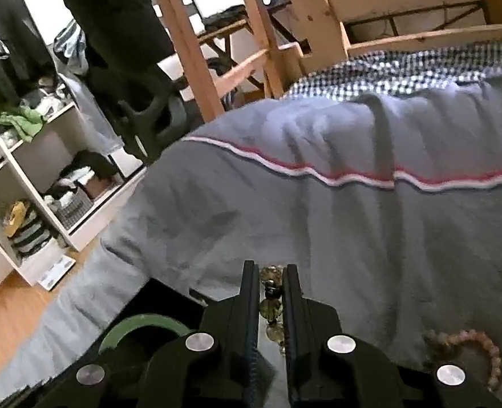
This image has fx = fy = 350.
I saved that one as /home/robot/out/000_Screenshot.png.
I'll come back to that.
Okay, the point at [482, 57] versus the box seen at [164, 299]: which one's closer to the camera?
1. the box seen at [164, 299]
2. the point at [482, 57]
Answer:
1
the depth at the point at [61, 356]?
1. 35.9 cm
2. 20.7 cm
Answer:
1
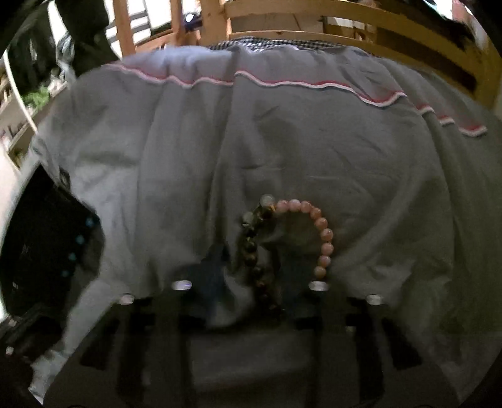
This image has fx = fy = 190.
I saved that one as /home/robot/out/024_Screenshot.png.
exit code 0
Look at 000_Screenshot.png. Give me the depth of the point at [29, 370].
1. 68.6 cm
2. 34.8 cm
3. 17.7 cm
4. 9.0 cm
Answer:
2
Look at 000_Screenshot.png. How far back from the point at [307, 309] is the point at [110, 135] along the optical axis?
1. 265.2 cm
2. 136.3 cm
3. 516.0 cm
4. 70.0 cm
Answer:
2
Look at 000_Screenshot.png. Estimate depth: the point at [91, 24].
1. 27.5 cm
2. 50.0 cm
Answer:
2
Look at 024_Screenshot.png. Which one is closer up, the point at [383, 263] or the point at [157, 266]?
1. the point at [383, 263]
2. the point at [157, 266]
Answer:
1
